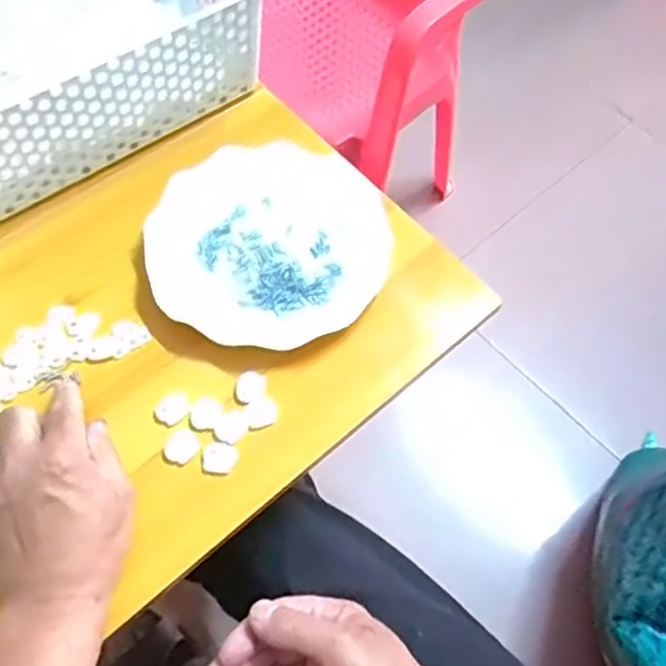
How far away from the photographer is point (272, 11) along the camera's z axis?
3.196ft

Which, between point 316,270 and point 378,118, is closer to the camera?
point 316,270

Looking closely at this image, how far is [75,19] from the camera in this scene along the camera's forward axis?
23.52 inches

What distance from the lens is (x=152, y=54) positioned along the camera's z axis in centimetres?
49.4

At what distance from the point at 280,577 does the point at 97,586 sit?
0.157 metres

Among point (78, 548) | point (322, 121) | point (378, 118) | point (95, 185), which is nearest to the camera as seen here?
point (78, 548)

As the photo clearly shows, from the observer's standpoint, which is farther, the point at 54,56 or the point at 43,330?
the point at 54,56

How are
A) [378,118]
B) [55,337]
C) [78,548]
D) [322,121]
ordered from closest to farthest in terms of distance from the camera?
[78,548] → [55,337] → [378,118] → [322,121]

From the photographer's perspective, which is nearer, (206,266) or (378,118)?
(206,266)

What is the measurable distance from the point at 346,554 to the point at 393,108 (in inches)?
19.01

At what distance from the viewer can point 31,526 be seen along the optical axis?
0.373 m

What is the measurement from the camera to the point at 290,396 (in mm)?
616

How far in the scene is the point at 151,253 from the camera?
502mm

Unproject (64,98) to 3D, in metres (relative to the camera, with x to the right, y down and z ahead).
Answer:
(-0.192, -0.167, 0.473)

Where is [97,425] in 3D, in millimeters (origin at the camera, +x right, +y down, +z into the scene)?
(-158, 62, 445)

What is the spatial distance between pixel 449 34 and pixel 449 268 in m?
0.486

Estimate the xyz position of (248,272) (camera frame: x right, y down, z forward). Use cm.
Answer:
(-6.6, -4.7, 51.7)

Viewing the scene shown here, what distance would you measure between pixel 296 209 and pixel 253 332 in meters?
0.119

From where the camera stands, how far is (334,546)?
51.9 centimetres

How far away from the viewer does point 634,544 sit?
733 millimetres

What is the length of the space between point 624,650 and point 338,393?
0.412 m

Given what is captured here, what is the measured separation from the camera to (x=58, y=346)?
0.482m

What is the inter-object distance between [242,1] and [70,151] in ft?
0.583
